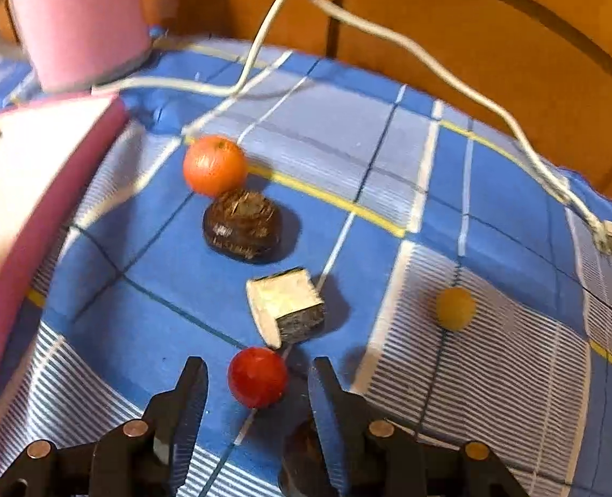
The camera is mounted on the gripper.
Query: Which is further into the scene, the spot at pixel column 389, row 66 or the spot at pixel column 176, row 461?
Result: The spot at pixel column 389, row 66.
Query: Which is further into the scene, the spot at pixel column 35, row 402 or the spot at pixel column 269, row 203?
Result: The spot at pixel column 269, row 203.
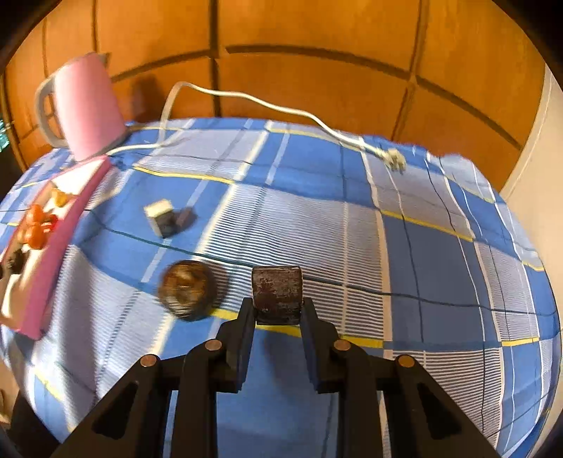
Query: Which is further into the scene, the spot at pixel column 296, row 431 or the spot at pixel column 380, row 227?
Result: The spot at pixel column 380, row 227.
Query: Which is further into the scene, the spot at pixel column 283, row 346 or the spot at pixel column 395, row 220?
Result: The spot at pixel column 395, row 220.
